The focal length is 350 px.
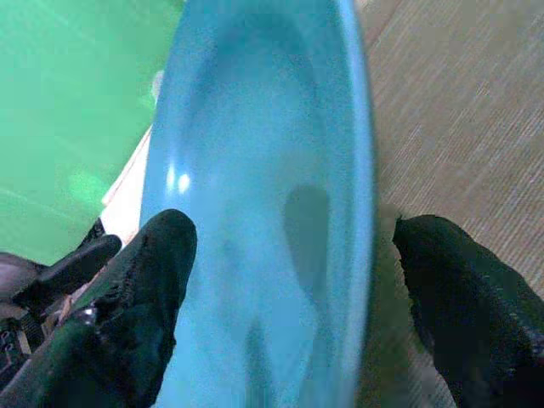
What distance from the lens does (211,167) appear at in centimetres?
19.4

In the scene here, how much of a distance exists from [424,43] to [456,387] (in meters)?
0.136

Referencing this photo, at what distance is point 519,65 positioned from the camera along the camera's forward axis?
120 millimetres

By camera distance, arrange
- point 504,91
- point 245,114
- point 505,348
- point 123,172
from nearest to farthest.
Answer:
point 505,348 → point 504,91 → point 245,114 → point 123,172

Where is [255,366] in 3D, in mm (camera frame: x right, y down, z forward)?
(-6, 60, 123)

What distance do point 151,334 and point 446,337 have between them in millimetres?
62

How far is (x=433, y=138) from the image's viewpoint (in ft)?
0.425

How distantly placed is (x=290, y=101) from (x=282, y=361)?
91mm

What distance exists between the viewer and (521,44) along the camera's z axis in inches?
4.82

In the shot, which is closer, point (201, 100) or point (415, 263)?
point (415, 263)

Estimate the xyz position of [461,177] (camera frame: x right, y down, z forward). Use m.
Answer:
(0.065, -0.008, 0.118)

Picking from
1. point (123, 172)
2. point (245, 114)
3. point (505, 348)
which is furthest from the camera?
point (123, 172)

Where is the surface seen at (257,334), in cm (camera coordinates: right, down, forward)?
(-0.5, 4.9, 12.6)

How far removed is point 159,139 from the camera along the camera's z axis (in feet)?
0.712

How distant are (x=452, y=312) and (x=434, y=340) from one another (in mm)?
11

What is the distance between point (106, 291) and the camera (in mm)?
62

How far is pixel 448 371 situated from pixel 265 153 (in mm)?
98

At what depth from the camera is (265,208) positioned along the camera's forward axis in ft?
0.460

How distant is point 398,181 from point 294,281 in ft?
0.180

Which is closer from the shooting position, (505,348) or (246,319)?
(505,348)

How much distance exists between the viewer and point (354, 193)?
0.200 ft

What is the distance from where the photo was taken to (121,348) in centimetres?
6.1

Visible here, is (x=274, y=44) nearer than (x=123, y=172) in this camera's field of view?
Yes
